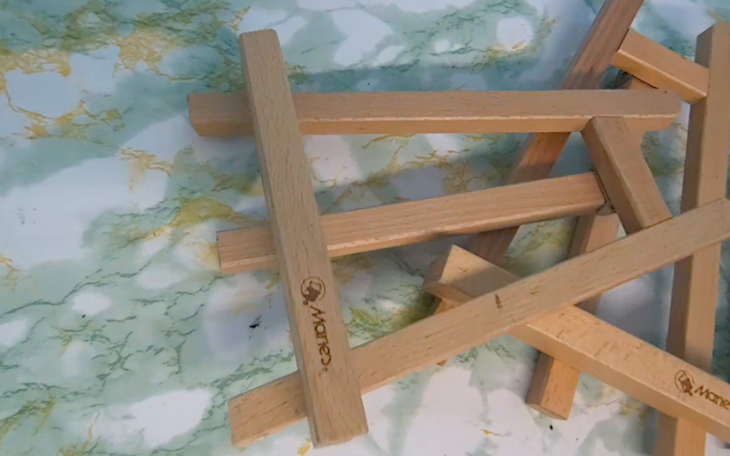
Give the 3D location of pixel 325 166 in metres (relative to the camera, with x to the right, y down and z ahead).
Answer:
(-0.025, -0.034, 0.311)

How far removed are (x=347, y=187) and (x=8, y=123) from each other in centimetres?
18.8

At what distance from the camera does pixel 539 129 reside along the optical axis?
0.32 metres

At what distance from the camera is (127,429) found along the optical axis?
0.795 feet

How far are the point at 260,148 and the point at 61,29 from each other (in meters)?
0.14

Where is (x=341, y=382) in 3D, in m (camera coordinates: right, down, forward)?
(-0.010, 0.056, 0.204)

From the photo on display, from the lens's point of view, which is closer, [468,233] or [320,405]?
[320,405]

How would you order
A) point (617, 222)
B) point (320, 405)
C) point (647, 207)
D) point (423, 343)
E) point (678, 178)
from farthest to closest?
point (678, 178) > point (617, 222) > point (647, 207) > point (423, 343) > point (320, 405)

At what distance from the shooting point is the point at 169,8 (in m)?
0.30

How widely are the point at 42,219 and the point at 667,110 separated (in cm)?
35.0

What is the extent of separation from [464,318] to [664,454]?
16.1 cm

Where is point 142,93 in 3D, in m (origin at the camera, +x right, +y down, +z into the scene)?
(-0.126, -0.072, 0.285)

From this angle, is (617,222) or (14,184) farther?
(617,222)

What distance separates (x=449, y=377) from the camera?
0.30m

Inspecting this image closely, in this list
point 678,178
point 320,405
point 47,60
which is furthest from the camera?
point 678,178

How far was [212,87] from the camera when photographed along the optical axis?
0.981 feet

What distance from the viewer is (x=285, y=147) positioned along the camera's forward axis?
0.24m

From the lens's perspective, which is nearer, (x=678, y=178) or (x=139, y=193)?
(x=139, y=193)

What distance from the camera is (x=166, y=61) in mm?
294

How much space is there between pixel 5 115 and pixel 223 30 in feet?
0.43

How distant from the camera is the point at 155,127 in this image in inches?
11.12

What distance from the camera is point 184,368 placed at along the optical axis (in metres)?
0.26

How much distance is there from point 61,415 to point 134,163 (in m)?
0.13
